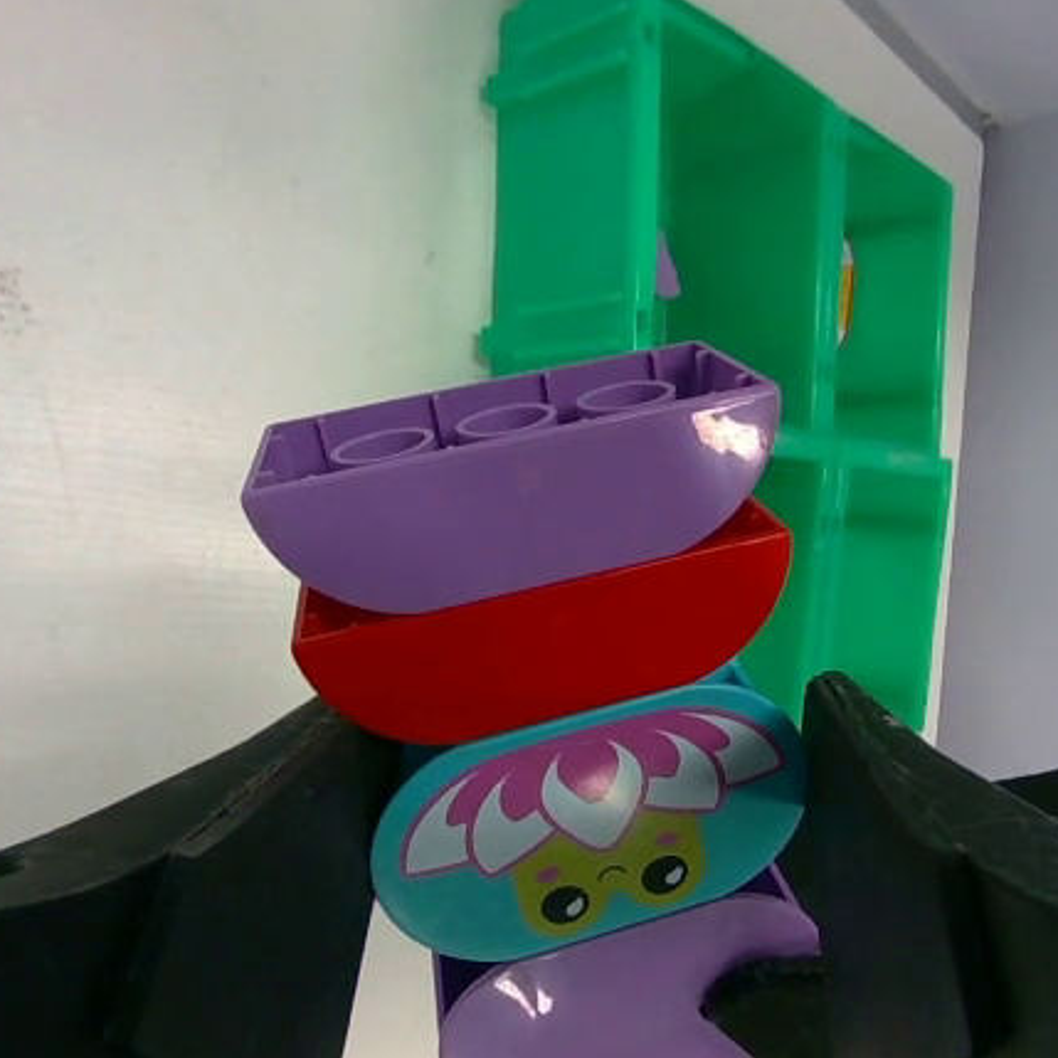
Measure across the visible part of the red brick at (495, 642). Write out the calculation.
Real span: about 5.9 cm
Opposite edges: (309, 682), (782, 582)
Apparent span = sqrt((782 - 309)^2 + (682 - 582)^2) = 483 px
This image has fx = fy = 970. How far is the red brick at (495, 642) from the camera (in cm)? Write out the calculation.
Distance from the camera = focal length * real span / apparent span = 970 * 5.9 / 483 = 11.8 cm
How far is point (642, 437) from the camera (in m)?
0.108
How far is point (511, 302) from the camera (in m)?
0.344
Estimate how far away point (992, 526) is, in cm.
73.4
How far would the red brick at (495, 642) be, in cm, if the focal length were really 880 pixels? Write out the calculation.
Distance from the camera = focal length * real span / apparent span = 880 * 5.9 / 483 = 10.7 cm
